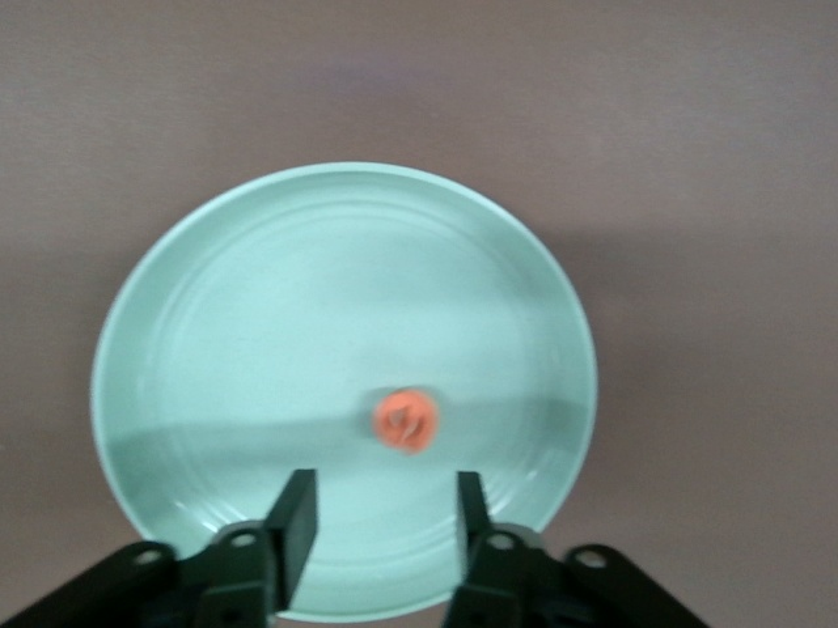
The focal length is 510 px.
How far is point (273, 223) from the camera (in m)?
0.19
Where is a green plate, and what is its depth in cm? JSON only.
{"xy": [330, 287], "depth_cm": 20.9}
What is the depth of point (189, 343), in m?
0.20
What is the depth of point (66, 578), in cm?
23.0
